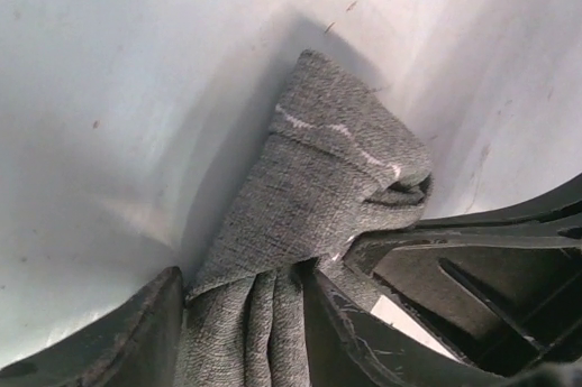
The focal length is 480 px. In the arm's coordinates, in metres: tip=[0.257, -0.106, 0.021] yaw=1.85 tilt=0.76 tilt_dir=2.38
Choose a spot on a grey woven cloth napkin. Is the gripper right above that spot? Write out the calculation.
Grey woven cloth napkin: pixel (336, 181)
Going straight down, the gripper lands at: (240, 279)
Gap right in the picture ≈ 0.028 m
Gap up in the picture ≈ 0.029 m
Picture right, in the arm's axes = (cos(yaw), sin(yaw)) = (cos(1.85), sin(1.85)) = (-0.276, 0.961)
Picture up, in the arm's axes = (-sin(yaw), cos(yaw)) = (-0.961, -0.276)
Move = gap right * picture right + gap up * picture up = 0.028 * (-0.276, 0.961) + 0.029 * (-0.961, -0.276) = (-0.036, 0.019) m
Target = tip + move = (0.257, -0.106) + (-0.036, 0.019) = (0.221, -0.087) m
Length of the move = sqrt((-0.036)^2 + 0.019^2) = 0.041 m
Lined up (within 0.02 m)? 0.041 >= 0.02, so no
